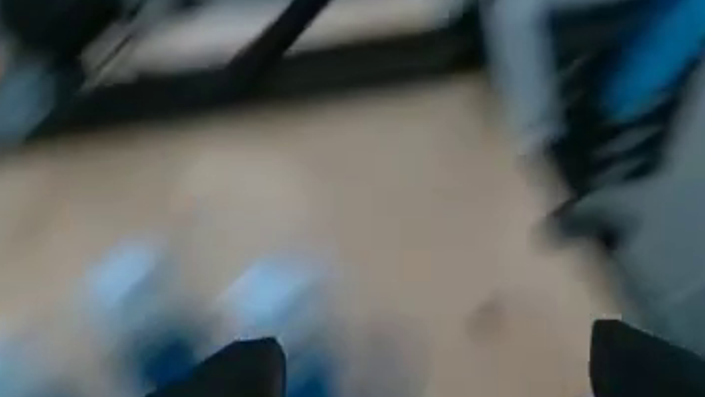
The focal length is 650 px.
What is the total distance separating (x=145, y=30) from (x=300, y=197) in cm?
27.7

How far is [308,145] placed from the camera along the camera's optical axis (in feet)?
1.768

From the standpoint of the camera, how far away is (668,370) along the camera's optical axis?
0.266 ft

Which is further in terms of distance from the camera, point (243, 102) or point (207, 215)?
point (243, 102)

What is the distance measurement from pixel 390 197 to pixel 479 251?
0.083 metres

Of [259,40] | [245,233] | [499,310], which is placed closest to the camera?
[499,310]

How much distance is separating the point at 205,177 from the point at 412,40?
23.7 cm

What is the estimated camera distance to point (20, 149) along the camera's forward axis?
56.3cm

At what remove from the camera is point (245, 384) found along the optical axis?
82 millimetres

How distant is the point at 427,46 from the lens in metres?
0.605

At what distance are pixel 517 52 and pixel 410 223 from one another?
18.5 cm

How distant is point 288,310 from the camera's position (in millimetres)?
234

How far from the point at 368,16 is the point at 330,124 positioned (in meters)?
0.164

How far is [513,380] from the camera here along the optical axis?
373 millimetres

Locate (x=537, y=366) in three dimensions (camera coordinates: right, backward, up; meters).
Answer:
(0.111, -0.378, -0.101)

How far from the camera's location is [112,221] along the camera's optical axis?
49.4cm

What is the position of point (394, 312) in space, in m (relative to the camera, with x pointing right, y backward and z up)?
(0.027, -0.414, -0.074)

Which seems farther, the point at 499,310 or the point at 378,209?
the point at 378,209

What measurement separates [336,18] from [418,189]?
25.0 centimetres

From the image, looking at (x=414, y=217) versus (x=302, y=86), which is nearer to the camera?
(x=414, y=217)

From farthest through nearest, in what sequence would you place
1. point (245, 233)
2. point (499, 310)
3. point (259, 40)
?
point (259, 40)
point (245, 233)
point (499, 310)

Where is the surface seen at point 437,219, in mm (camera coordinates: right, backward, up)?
(63, -469, -16)

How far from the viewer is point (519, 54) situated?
0.541 metres
